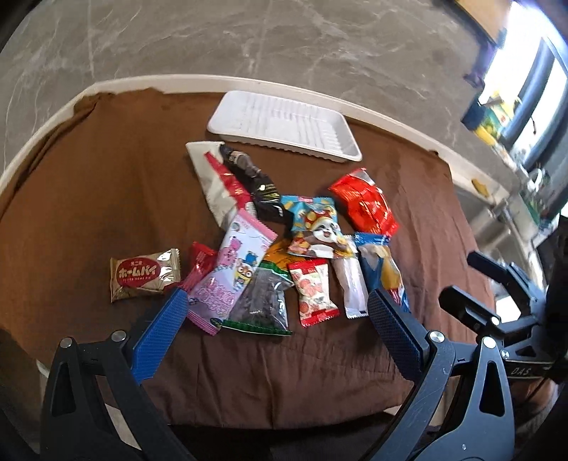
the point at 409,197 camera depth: 46.7 cm.
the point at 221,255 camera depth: 22.9 cm.
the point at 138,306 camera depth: 21.7 cm.
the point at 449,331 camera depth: 30.3 cm.
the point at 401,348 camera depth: 7.2 cm.
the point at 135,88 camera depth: 41.9 cm.
